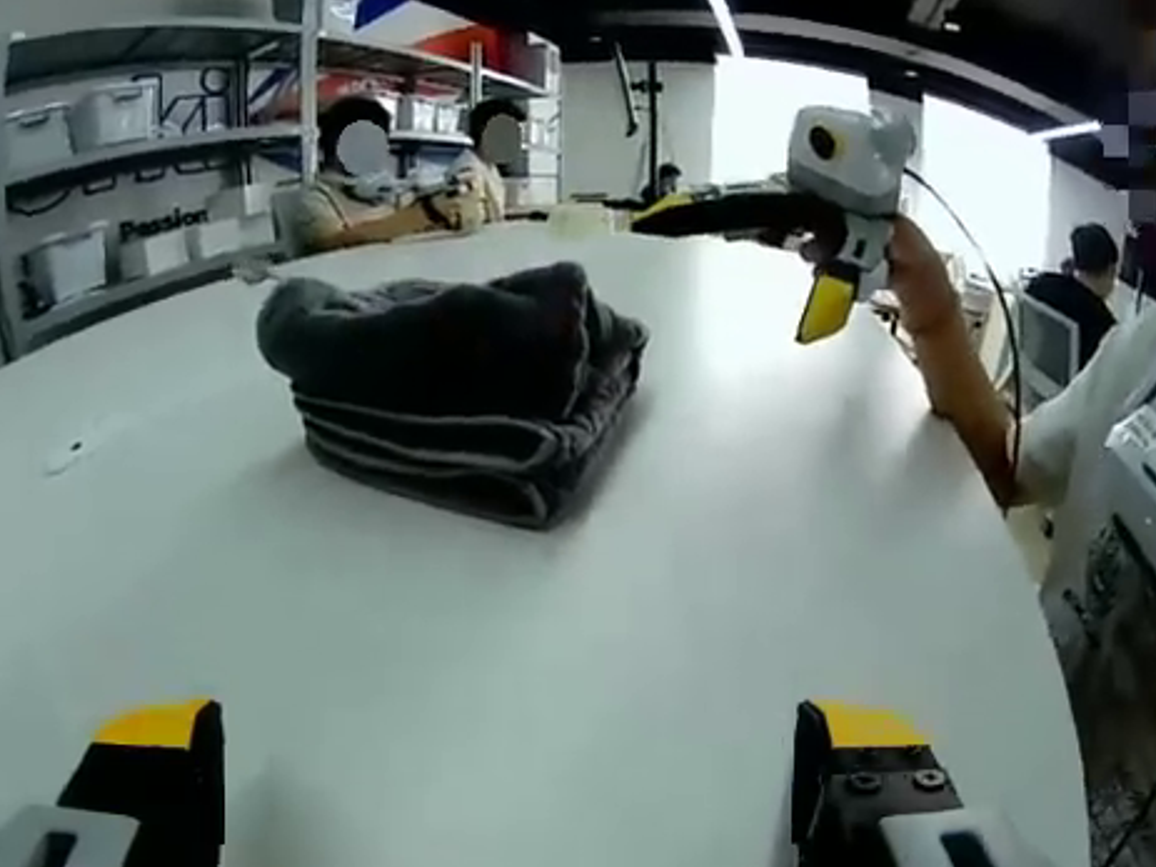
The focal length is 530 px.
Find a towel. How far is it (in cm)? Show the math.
Pixel: (475, 401)
Opposite edges: (450, 284), (463, 511)
Size in pixels = √((463 − 450)² + (511 − 284)²) = 227 px
True size ≈ 10.1 cm
Depth = focal length × true size / size in pixels = 530 × 10.1 / 227 = 23.6 cm
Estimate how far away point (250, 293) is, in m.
0.749
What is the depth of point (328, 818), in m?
0.112
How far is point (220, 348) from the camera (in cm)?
47.3
